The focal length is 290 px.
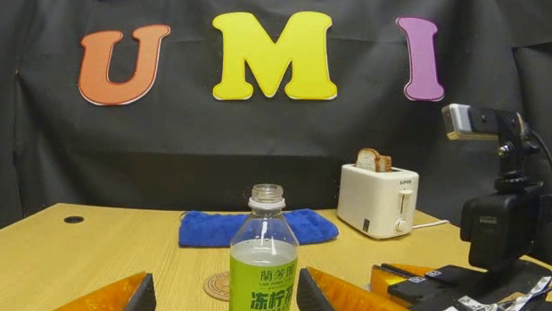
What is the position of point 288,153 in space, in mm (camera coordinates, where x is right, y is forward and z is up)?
(33, 743, 7)

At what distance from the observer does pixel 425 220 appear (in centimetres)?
66.3

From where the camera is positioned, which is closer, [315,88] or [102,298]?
[102,298]

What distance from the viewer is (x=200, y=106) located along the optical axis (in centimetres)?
71.1

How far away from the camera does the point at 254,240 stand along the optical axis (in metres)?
0.206

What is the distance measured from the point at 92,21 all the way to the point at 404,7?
1.020 meters

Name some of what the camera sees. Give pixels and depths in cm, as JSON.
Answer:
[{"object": "green label", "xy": [263, 273], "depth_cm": 19.8}]

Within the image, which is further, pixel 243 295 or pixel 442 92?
pixel 442 92

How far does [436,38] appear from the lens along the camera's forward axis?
2.550 feet

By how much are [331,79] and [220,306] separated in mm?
671

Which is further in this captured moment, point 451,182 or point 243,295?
point 451,182

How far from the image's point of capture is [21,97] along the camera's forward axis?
613 mm

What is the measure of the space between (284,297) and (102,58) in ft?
2.712

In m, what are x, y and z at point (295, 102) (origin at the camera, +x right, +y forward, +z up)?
(0.055, 0.743, 0.158)

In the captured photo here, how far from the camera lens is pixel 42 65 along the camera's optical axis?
2.092 feet

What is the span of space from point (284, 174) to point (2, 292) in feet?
2.246

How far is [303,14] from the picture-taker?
733 mm

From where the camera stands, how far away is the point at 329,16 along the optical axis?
0.745 m
